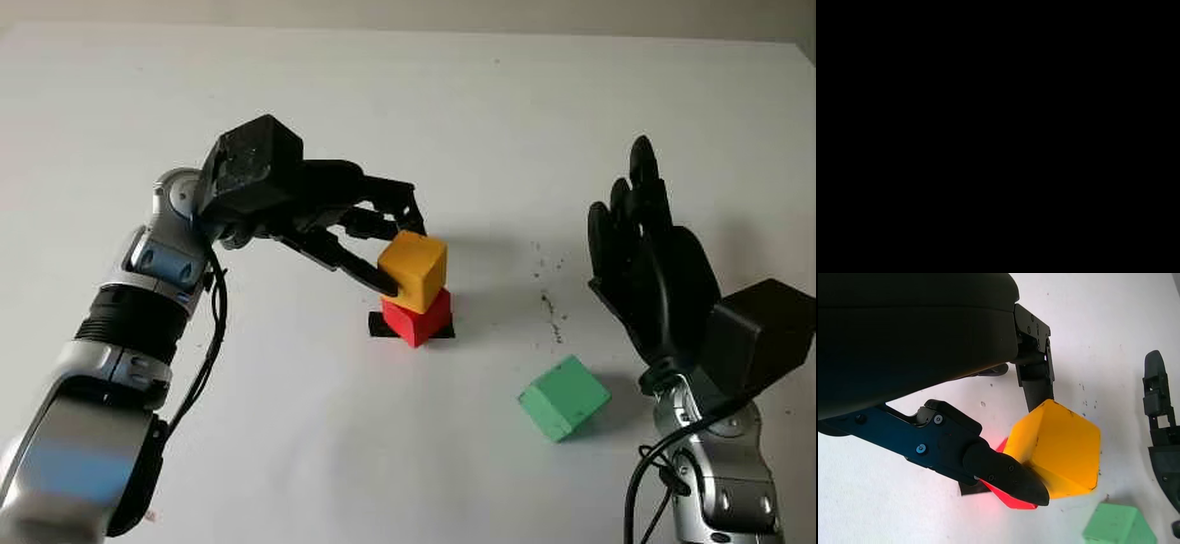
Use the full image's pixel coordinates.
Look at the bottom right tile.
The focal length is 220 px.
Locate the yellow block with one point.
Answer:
(1059, 448)

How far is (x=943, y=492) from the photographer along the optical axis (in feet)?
0.612

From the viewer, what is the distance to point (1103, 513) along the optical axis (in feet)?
0.861

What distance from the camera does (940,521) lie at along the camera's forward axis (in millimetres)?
181

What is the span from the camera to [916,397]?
195 mm

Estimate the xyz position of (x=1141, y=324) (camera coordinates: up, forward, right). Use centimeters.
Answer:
(14.8, 39.8, 26.0)

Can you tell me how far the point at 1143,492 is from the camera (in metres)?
0.319

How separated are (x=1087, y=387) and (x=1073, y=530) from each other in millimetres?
176

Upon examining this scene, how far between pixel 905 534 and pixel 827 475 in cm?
7.1

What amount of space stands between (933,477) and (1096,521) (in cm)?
20.0

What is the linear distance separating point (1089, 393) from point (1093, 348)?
7.1cm

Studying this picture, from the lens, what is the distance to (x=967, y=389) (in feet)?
0.704

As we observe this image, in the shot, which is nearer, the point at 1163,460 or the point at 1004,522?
the point at 1004,522

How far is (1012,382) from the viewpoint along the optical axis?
0.785 feet

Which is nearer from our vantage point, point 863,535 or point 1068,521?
point 863,535

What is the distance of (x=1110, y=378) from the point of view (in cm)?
32.5

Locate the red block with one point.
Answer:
(1010,499)

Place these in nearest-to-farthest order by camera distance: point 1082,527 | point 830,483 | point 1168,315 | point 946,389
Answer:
point 830,483
point 946,389
point 1082,527
point 1168,315

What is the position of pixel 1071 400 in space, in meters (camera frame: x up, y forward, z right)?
(0.007, 0.278, 0.092)
